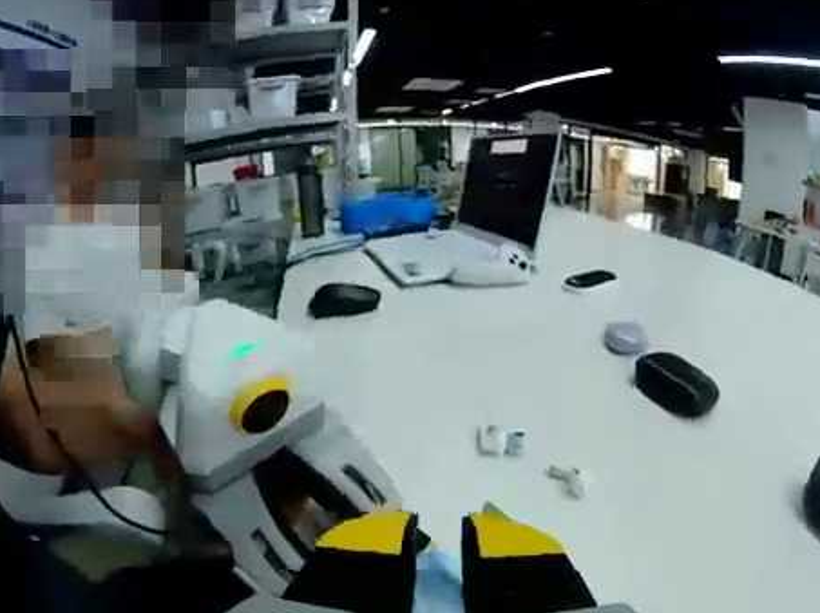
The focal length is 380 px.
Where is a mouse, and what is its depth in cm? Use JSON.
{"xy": [344, 301], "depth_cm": 49.2}
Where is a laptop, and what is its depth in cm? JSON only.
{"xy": [496, 219], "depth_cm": 75.7}
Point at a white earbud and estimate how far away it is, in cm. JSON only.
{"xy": [565, 476], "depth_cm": 23.6}
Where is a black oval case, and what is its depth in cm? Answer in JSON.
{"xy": [676, 384], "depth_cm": 29.5}
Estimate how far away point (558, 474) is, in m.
0.24
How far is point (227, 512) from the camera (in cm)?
13.4
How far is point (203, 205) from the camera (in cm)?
170.7
